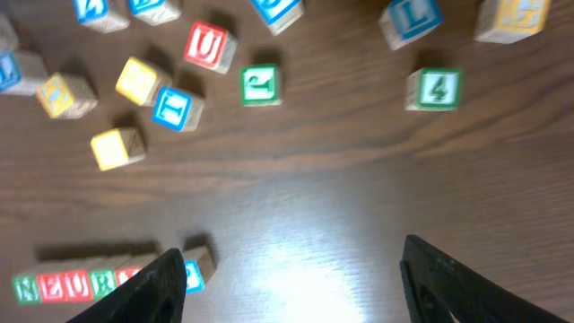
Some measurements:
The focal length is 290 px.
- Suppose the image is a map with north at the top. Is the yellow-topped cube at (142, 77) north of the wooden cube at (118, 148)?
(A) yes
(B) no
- A
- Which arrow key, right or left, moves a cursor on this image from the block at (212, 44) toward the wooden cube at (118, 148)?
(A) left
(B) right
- A
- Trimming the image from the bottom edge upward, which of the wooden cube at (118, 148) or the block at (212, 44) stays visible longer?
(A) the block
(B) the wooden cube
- A
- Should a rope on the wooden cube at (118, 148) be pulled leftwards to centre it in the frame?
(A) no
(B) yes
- A
